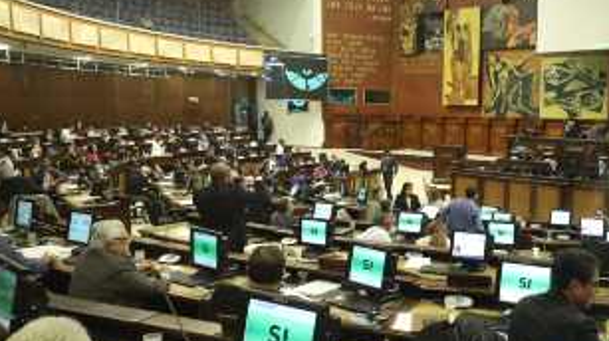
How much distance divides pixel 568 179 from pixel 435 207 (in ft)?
10.5

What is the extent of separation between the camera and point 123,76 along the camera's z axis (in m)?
21.2

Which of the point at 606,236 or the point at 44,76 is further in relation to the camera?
the point at 44,76

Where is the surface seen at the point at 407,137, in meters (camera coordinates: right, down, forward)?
(3.57, -1.11, 20.49)

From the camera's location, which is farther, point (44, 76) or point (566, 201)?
point (44, 76)

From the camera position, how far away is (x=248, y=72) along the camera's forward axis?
20.8m

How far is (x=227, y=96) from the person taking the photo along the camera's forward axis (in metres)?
23.5

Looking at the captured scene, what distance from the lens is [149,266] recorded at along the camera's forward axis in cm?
531

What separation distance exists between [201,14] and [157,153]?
717 cm

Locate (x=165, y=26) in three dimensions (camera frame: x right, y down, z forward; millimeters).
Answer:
(-3892, -4182, 19089)

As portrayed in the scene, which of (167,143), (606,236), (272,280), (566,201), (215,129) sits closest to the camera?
(272,280)

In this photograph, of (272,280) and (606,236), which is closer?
(272,280)

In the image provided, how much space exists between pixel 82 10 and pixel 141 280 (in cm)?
1411

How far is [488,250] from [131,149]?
1226cm

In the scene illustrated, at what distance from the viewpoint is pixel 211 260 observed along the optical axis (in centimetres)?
525

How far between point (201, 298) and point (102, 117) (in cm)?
1765

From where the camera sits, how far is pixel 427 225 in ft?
24.4

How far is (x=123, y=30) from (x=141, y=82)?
4808 millimetres

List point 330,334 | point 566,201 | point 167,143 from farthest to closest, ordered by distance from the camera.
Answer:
point 167,143 → point 566,201 → point 330,334

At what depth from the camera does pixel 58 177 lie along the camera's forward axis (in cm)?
1173

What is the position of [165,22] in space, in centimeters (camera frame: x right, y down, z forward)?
(-396, -438, 1945)

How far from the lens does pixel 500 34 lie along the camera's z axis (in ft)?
58.0

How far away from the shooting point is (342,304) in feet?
14.2
